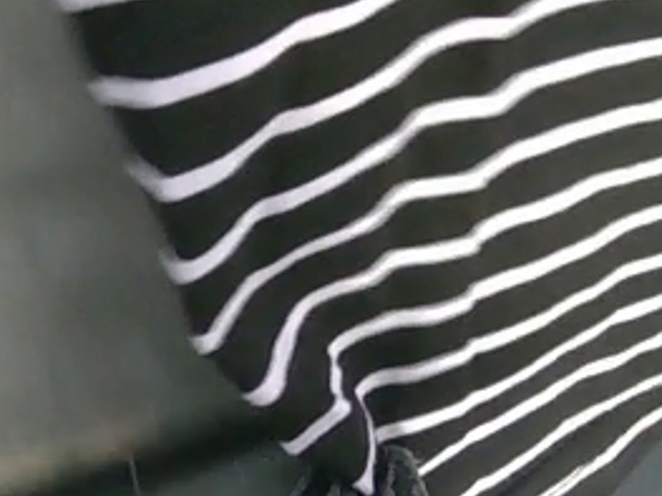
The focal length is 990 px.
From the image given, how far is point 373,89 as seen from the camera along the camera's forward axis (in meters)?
0.119

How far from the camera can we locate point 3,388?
0.130m

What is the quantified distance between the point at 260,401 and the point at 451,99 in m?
0.045

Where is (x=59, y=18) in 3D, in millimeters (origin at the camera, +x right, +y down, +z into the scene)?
(-28, -24, 108)

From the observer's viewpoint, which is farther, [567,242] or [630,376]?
[630,376]

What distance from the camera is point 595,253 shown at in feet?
0.481

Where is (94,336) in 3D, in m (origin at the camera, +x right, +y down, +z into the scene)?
(-0.031, 0.012, 0.132)

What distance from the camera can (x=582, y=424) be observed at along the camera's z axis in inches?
6.53

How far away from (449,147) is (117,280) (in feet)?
0.150

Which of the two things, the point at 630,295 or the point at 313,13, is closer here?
the point at 313,13

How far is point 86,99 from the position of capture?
11.4 centimetres

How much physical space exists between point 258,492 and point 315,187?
6.6 cm

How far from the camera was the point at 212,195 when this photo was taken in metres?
0.112

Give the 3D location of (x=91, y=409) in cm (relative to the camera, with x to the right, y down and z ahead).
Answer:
(-3.3, 2.3, 13.9)

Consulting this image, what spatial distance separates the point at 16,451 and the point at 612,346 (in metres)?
0.093

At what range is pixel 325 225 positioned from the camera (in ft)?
0.409

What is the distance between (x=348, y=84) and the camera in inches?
4.59

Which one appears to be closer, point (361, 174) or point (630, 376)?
point (361, 174)

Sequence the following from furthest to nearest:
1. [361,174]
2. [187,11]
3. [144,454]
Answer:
[144,454] > [361,174] > [187,11]

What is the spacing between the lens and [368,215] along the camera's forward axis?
12.8cm

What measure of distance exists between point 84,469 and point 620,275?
0.086 m

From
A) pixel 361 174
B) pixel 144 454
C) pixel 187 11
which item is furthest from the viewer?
pixel 144 454

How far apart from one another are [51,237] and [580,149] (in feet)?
0.231
